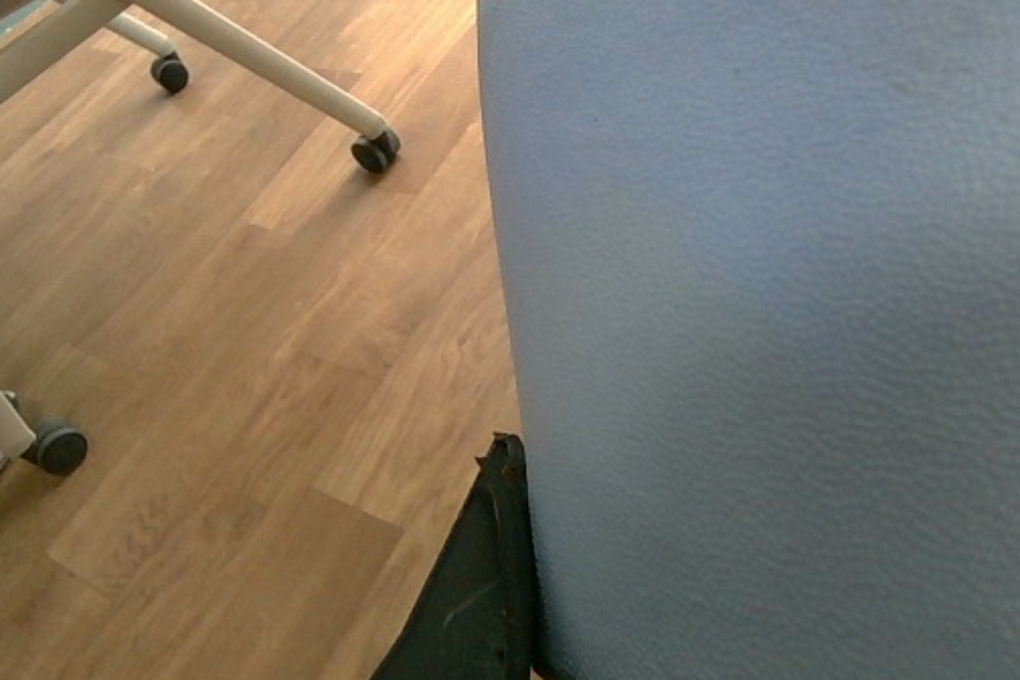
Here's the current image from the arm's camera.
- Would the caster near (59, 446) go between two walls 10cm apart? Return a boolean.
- true
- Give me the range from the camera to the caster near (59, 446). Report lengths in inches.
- about 31.7in
